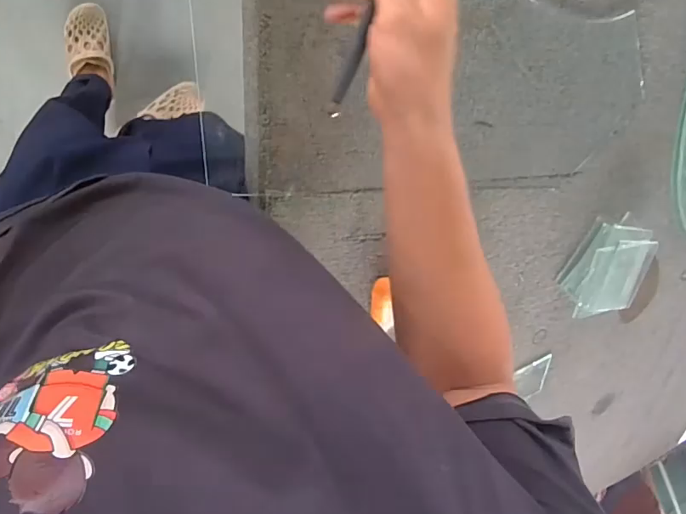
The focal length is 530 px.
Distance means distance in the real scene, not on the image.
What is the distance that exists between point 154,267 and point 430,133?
19.5cm

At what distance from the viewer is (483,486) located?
24.3cm

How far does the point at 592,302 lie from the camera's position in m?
0.69

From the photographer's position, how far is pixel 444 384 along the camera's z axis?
0.39 meters

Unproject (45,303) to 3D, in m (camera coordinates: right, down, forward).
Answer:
(-0.178, 0.032, 0.280)

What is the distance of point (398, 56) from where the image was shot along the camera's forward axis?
12.38 inches

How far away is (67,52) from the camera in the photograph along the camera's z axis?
987mm

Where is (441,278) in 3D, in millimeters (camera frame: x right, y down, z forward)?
(70, 16, 365)

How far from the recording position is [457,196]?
14.01 inches

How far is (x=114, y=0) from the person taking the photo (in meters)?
1.01

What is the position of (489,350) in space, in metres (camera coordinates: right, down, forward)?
(0.115, 0.072, 0.389)

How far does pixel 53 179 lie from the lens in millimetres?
425

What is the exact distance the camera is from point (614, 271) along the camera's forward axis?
665 millimetres
